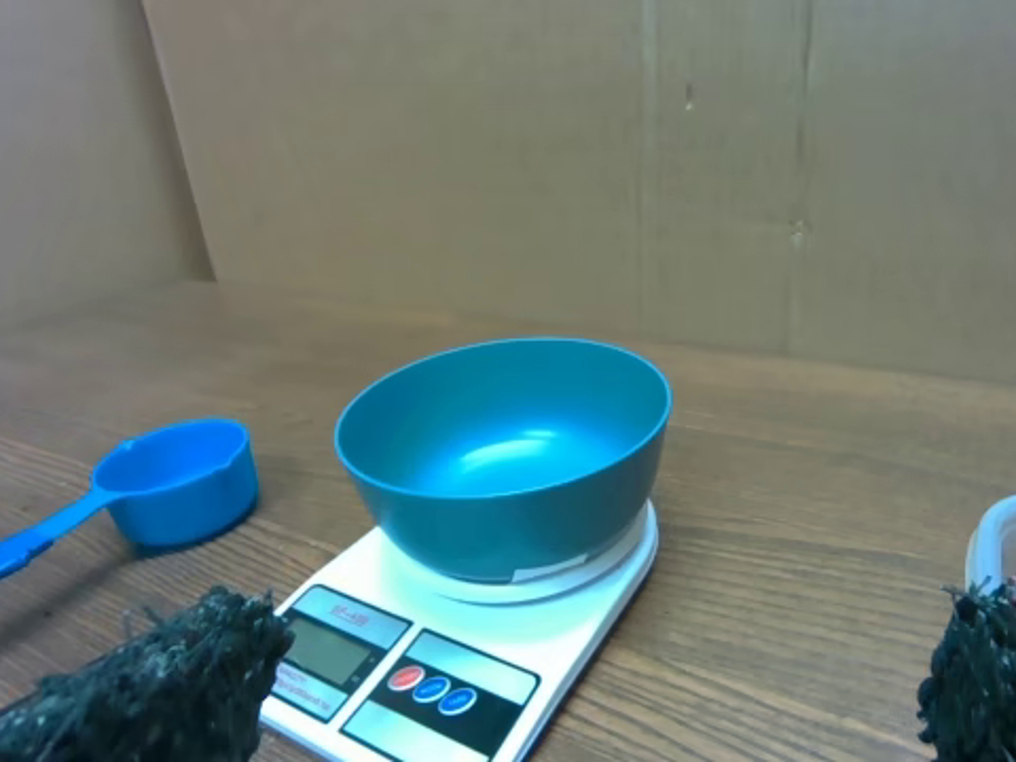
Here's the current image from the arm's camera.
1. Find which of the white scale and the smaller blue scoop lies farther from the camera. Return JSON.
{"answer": "smaller blue scoop"}
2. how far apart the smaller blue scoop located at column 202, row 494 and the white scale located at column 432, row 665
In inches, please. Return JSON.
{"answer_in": 8.1}
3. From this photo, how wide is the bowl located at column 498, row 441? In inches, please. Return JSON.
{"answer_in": 5.8}
